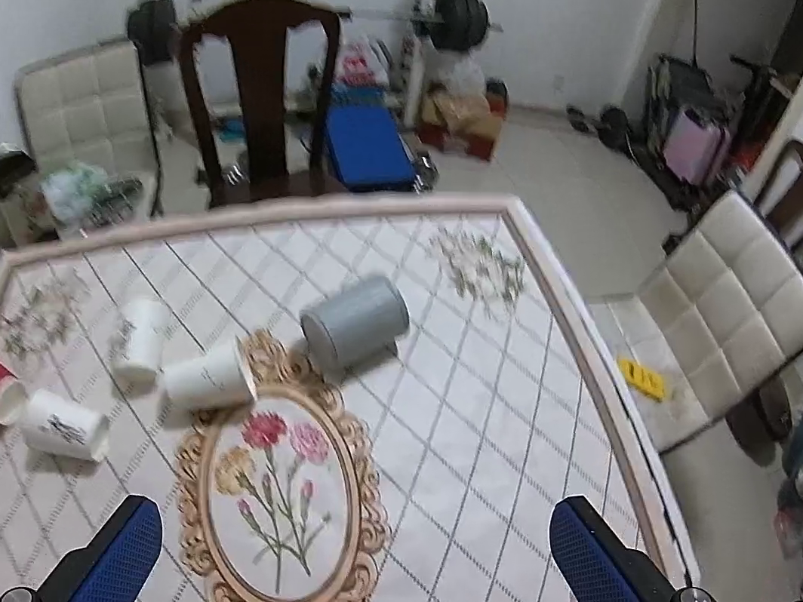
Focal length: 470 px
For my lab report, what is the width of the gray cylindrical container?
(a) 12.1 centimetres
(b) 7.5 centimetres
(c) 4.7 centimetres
b
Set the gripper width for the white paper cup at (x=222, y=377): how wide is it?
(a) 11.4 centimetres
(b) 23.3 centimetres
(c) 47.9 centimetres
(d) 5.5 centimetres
d
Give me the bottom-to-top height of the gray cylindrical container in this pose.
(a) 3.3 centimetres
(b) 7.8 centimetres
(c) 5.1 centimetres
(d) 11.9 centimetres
b
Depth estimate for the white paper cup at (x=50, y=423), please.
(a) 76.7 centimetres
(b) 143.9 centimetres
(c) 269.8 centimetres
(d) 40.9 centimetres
d
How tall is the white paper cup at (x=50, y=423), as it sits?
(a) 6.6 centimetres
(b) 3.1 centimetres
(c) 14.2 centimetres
a
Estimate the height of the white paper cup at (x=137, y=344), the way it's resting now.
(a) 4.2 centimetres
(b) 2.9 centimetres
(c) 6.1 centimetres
c
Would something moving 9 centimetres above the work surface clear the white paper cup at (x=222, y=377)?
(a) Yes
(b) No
a
